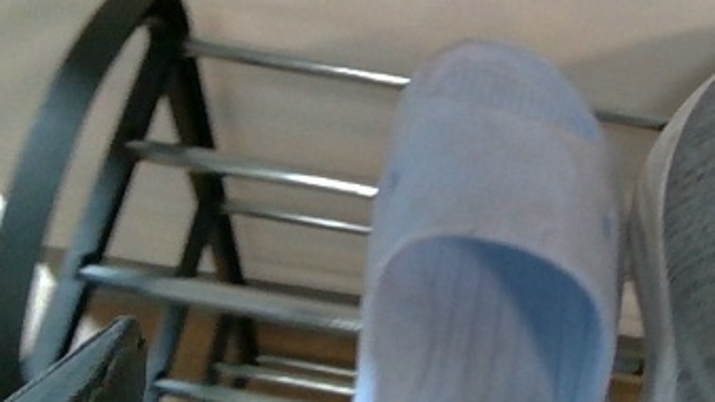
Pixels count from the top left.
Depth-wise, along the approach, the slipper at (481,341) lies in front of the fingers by 16.2 cm.
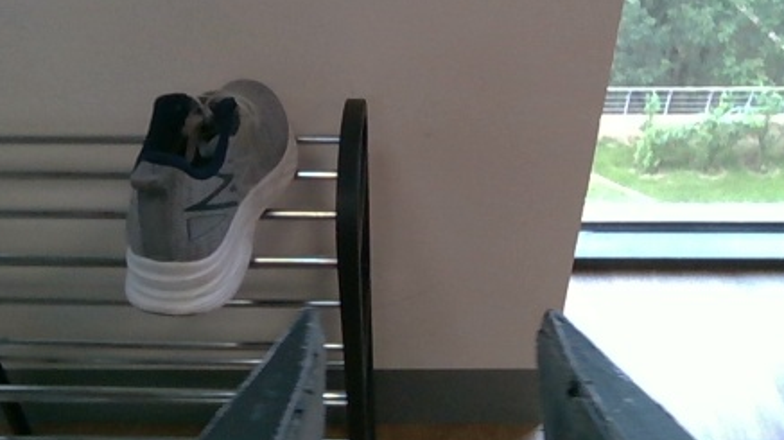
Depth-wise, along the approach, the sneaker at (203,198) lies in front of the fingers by 32.1 cm.
